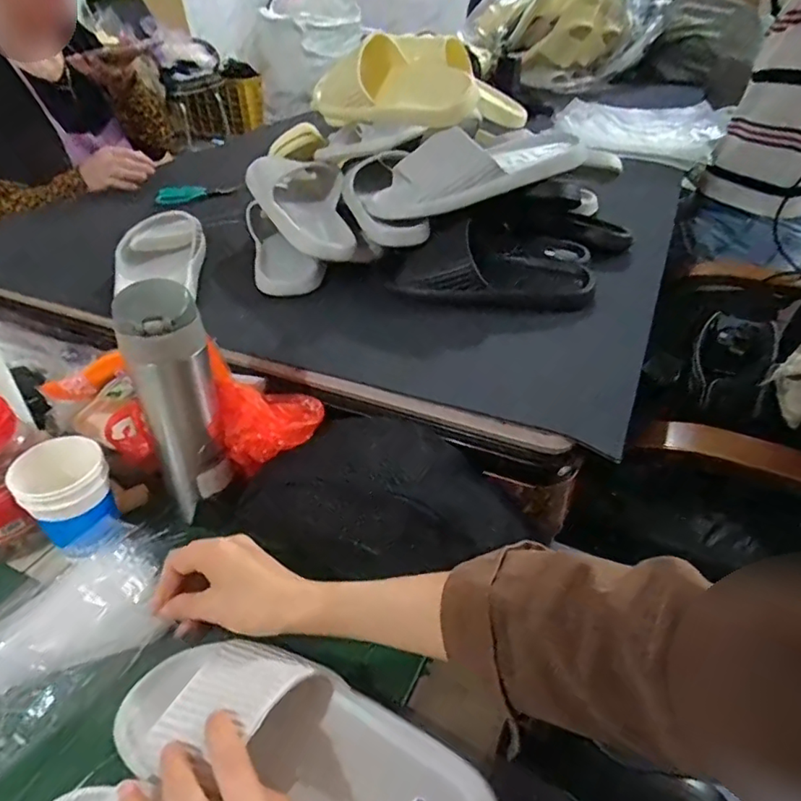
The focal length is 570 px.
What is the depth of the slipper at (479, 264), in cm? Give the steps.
Opposite edges: (402, 262), (595, 281)
Physical size across the view ~ 23.0 cm
Size in the image = sqrt((595 - 402)**2 + (281 - 262)**2) = 194 px
Depth = focal length * physical size / size in the image = 570 * 23.0 / 194 = 67.6 cm
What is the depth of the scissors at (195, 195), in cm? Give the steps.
Opposite edges: (155, 195), (235, 192)
Physical size across the view ~ 14.0 cm
Size in the image = sqrt((235 - 155)**2 + (195 - 192)**2) = 80 px
Depth = focal length * physical size / size in the image = 570 * 14.0 / 80 = 99.8 cm
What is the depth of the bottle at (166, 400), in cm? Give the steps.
Opposite edges: (142, 280), (217, 492)
Physical size across the view ~ 19.4 cm
Size in the image = sqrt((217 - 142)**2 + (492 - 280)**2) = 225 px
Depth = focal length * physical size / size in the image = 570 * 19.4 / 225 = 49.1 cm
